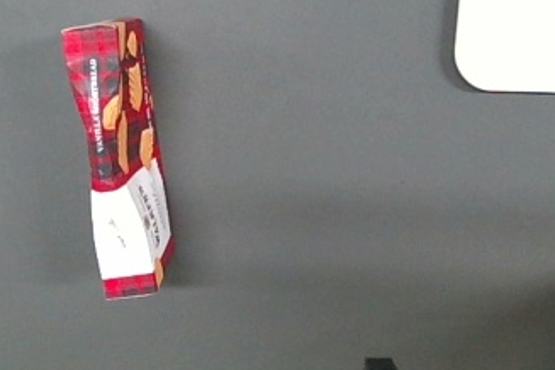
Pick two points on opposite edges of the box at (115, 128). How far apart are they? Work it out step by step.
Actual size ≈ 21.0 cm
Opposite edges: (101, 23), (139, 294)
Size in pixels = √((139 − 101)² + (294 − 23)²) = 274 px
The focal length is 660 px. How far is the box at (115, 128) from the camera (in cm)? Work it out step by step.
Depth = focal length × actual size ÷ size in pixels = 660 × 21.0 ÷ 274 = 50.6 cm
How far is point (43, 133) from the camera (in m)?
0.591
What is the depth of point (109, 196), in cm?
49.9
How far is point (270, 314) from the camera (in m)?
0.622
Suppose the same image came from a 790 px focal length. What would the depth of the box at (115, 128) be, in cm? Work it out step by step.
Depth = focal length × actual size ÷ size in pixels = 790 × 21.0 ÷ 274 = 60.5 cm
